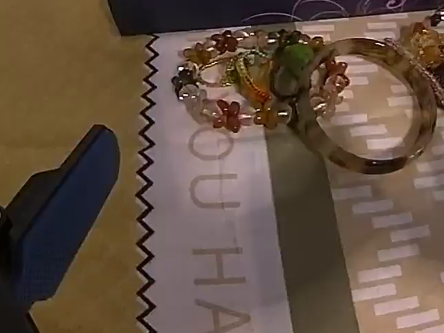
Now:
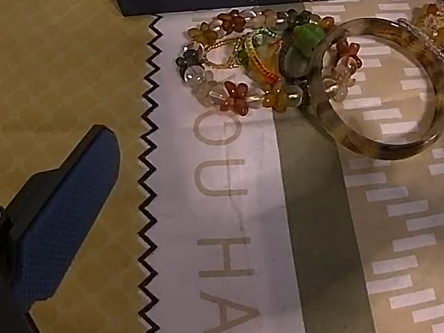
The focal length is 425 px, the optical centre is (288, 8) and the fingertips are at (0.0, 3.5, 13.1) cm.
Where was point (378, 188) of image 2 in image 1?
[364, 201]
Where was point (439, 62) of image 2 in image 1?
[424, 80]
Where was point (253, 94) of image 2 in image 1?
[245, 112]
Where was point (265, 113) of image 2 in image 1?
[256, 130]
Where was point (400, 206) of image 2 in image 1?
[385, 218]
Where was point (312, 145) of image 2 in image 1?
[300, 160]
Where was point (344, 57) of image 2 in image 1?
[332, 75]
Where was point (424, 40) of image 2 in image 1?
[410, 59]
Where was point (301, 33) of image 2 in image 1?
[291, 53]
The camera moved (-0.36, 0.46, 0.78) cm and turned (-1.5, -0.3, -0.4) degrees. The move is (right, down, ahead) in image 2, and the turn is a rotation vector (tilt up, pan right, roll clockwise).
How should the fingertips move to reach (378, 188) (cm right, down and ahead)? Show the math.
Match in image 1: (364, 201)
Lens distortion: large, but it has little effect on this depth
Corrected for the turn = (364, 201) rotated by (1.5, 0.3, 0.4) degrees = (364, 188)
Disparity in x = 364 − 378 = -14 px
Pixels from centre = 364 − 288 = 76 px
Depth = (focal length × move right − pixels from centre × move ahead) ÷ disparity = (425 × (-0.36) − 76 × 0.78) ÷ (-14) = (-153 − 59.28) ÷ (-14) = -212.28 ÷ (-14) = 15.2 cm
Right of the camera ≈ 3.5 cm
Down from the camera ≈ 6.9 cm
Offset = (right, down, depth) − fingertips = (3.5, 6.9, 15.2) − (0.0, 3.5, 13.1) = (3.5, 3.4, 2.1) cm
Between the fingers? no
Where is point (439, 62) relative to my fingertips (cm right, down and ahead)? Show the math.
Match in image 1: (424, 80)
Lens distortion: small
Corrected for the turn = (424, 80) rotated by (1.5, 0.3, 0.4) degrees = (425, 70)
Disparity in x = 425 − 439 = -14 px
Pixels from centre = 425 − 288 = 137 px
Depth = (focal length × move right − pixels from centre × move ahead) ÷ disparity = (425 × (-0.36) − 137 × 0.78) ÷ (-14) = (-153 − 106.86) ÷ (-14) = -259.86 ÷ (-14) = 18.6 cm
Right of the camera ≈ 7.0 cm
Down from the camera ≈ 2.5 cm
Offset = (right, down, depth) − fingertips = (7.0, 2.5, 18.6) − (0.0, 3.5, 13.1) = (7.0, -1.0, 5.5) cm
Between the fingers? no
